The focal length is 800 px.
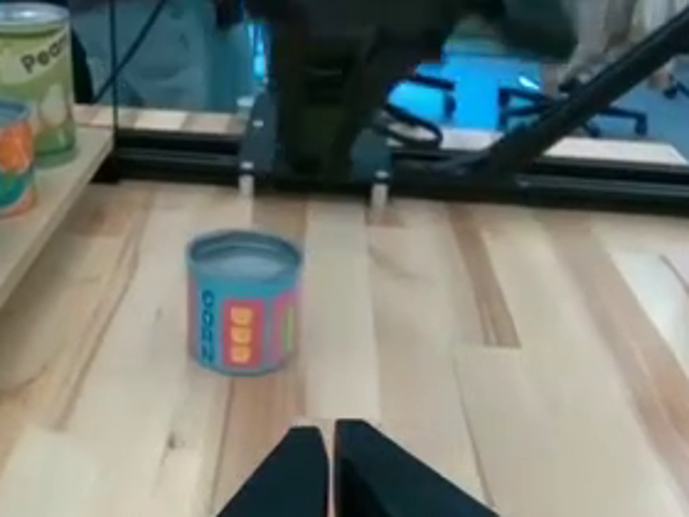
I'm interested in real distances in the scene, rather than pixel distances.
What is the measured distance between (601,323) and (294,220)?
0.230m

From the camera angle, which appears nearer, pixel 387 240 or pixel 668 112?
pixel 387 240

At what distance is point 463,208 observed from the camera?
668 mm

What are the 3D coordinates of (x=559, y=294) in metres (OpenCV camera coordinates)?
(0.141, 0.025, 0.553)

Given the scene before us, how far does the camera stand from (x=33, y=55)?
50.2 cm

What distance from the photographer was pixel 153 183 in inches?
25.55

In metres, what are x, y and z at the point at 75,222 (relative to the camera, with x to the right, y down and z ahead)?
(-0.200, -0.027, 0.574)

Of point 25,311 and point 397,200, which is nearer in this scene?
point 25,311

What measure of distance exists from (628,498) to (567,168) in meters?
0.392

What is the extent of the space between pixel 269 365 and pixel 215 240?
75 mm

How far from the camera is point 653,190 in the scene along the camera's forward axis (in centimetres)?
69.7

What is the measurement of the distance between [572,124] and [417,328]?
0.853 feet

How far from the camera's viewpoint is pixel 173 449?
0.371m

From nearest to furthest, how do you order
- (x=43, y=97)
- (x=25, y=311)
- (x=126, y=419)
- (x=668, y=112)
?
(x=126, y=419) → (x=25, y=311) → (x=43, y=97) → (x=668, y=112)

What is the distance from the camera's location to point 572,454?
40.5cm

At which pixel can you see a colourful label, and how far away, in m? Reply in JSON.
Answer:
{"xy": [244, 313], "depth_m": 0.412}

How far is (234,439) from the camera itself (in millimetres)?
382

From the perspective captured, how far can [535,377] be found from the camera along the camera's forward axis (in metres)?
0.462
